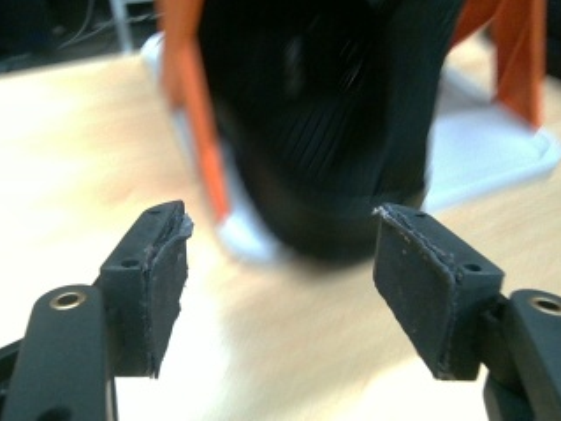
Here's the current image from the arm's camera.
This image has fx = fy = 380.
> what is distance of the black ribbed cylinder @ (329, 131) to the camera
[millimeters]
172 millimeters
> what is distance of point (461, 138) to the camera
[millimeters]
279 millimeters
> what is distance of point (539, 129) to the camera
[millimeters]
289 millimeters
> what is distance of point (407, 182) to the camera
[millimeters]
167 millimeters
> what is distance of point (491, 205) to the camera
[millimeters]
253 millimeters
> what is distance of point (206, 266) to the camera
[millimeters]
204 millimeters
